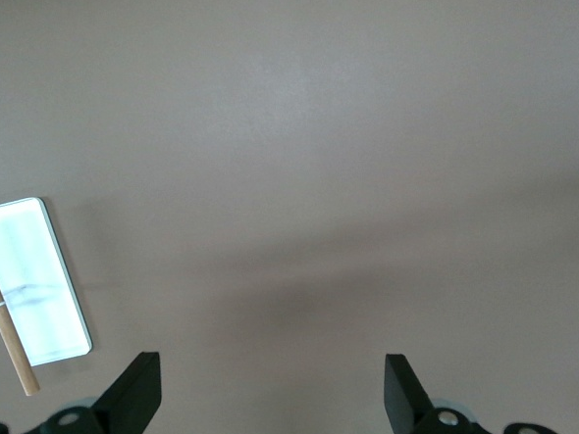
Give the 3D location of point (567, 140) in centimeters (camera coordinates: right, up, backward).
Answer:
(35.1, 9.7, -46.8)

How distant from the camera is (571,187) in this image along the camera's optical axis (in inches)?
18.92

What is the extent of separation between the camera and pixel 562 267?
0.504m

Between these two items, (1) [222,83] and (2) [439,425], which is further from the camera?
(1) [222,83]

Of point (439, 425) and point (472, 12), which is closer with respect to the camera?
point (439, 425)

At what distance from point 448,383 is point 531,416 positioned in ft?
0.449

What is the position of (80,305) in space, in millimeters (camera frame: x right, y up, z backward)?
(-288, -122, -528)

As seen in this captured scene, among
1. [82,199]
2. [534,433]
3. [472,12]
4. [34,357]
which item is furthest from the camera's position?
[34,357]

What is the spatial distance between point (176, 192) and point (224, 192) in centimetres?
6.2

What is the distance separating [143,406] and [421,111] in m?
0.439

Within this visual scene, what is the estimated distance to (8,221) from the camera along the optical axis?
50.1 centimetres

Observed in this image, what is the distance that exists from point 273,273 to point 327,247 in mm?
81

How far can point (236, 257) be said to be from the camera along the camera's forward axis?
509 millimetres

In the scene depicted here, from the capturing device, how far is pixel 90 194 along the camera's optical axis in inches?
19.49

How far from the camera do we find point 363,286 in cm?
51.4

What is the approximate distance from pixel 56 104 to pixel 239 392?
45.8cm

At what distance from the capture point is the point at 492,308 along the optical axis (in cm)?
51.6

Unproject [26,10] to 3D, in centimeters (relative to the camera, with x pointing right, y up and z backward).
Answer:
(-31.3, 24.6, -45.7)

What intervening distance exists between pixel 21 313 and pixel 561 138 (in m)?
0.752

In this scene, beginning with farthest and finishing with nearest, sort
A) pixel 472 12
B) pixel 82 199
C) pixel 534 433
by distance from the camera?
pixel 82 199
pixel 472 12
pixel 534 433

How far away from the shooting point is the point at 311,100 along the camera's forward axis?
0.464 meters

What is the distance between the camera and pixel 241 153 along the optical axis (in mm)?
480

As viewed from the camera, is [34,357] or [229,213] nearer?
[229,213]
